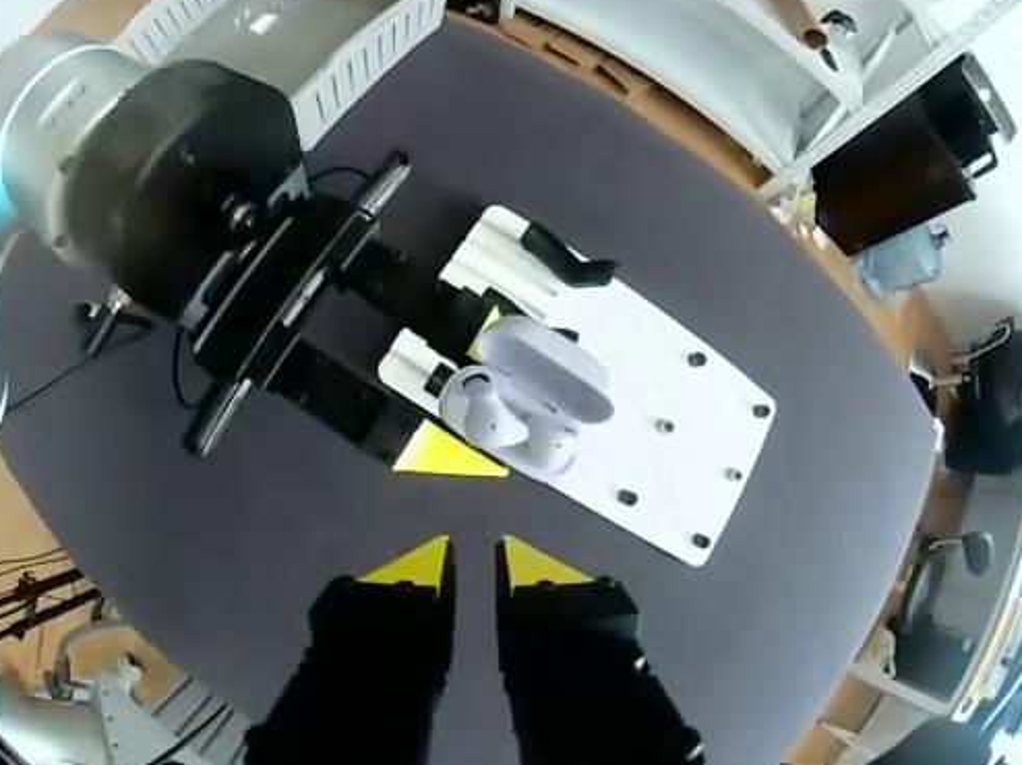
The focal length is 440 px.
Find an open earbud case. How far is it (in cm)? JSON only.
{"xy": [534, 389], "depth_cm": 13.6}
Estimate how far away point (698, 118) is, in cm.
122.3
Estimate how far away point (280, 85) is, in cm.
31.6
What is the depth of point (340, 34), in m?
0.33
